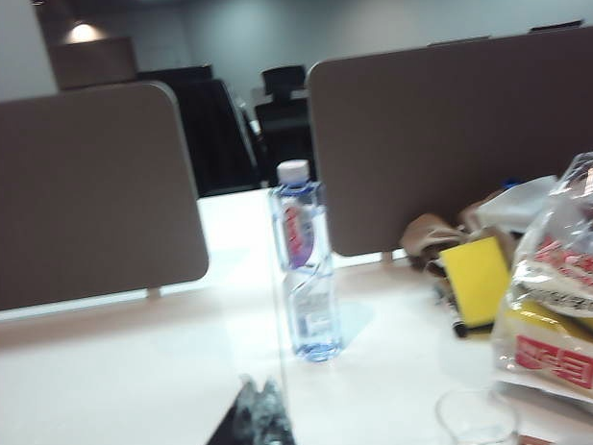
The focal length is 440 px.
which is nearer, the point at <303, 34> or the point at <354, 224>
Format: JSON

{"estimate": "point at <354, 224>"}

which is nearer, the point at <199, 151> or the point at <235, 337>
Format: JSON

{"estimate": "point at <235, 337>"}

which is nearer, the point at <422, 403> or the point at <82, 17>
Format: JSON

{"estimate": "point at <422, 403>"}

At what distance from the camera does the point at <231, 256> appear, in m? Roughly is fine. Format: JSON

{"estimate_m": 0.88}

What's the distance between the point at <303, 34> and the point at <354, 224>, in m? Roughly is fine. Format: JSON

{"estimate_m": 3.64}

If you measured straight from the point at <82, 17> to the point at <235, 337> with a ruler, what would you get, in m? Roughly is fine. Format: JSON

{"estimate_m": 4.30}

